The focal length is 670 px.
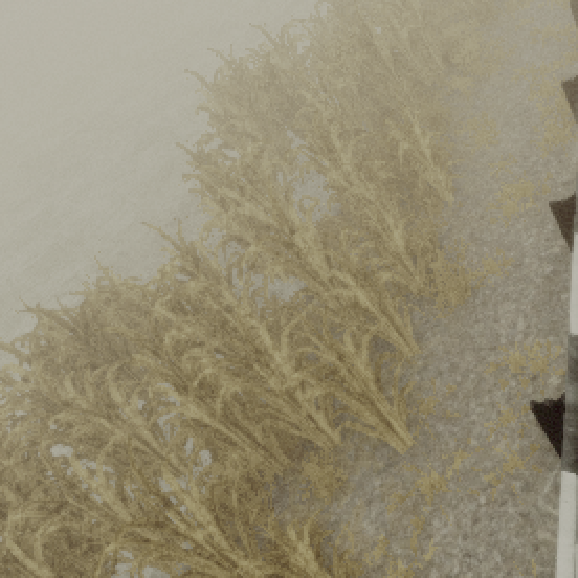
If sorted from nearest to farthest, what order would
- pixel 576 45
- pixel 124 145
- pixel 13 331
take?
pixel 576 45
pixel 13 331
pixel 124 145

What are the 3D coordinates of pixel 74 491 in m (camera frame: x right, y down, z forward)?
(-1.69, 1.58, 6.66)

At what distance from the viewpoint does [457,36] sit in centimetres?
1014

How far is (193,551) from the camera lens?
5.44 metres

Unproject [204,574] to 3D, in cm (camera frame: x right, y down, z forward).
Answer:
(-51, 192, 551)

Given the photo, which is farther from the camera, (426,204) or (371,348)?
(426,204)

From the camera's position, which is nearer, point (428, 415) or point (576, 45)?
point (428, 415)

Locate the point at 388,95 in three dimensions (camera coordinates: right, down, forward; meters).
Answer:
(1.52, -2.98, 9.96)

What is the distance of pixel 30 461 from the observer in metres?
7.39

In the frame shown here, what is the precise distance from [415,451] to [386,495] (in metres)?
0.41

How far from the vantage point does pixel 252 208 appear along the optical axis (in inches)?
327

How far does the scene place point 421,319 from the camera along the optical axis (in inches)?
278

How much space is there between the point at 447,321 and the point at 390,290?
0.98 m

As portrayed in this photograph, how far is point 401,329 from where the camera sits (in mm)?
6571

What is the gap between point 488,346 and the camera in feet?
20.7

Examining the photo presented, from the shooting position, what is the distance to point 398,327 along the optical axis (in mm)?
6555

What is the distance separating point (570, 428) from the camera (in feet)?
13.8

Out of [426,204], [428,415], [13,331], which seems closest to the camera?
[428,415]

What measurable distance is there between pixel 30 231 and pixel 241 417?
1140 centimetres

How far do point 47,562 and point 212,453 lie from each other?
1.60 metres

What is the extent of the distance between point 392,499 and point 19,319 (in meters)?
9.12

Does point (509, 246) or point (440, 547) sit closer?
point (440, 547)
